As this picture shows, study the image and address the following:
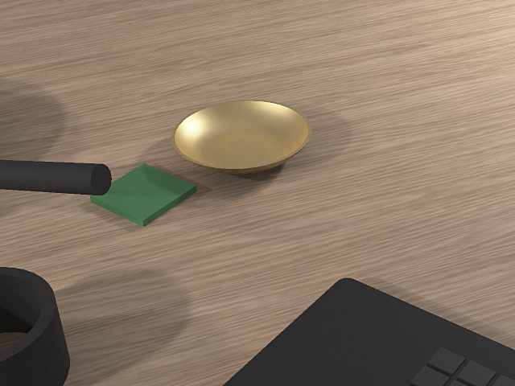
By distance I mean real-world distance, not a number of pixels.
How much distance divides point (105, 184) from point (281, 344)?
169mm

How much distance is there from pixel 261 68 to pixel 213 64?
52mm

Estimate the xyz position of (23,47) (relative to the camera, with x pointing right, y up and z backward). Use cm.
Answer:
(-26.2, 16.3, -94.4)

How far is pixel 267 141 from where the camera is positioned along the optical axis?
0.729m

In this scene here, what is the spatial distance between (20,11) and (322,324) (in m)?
0.686

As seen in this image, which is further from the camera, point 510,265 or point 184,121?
point 184,121

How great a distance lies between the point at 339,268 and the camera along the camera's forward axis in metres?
0.584

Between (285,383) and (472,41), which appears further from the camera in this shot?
(472,41)

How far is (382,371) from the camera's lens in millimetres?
484

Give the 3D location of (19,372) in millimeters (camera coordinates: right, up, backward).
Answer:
(-132, -100, -468)

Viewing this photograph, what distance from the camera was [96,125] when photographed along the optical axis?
780mm

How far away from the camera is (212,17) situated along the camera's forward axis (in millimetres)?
987

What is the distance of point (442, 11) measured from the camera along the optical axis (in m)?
0.962

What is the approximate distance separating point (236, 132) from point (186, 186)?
0.313ft

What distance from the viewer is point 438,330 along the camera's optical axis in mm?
509

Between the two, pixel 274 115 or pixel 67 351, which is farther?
pixel 274 115

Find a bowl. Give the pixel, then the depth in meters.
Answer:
[241, 136], 0.738 meters

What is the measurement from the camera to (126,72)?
0.871 m
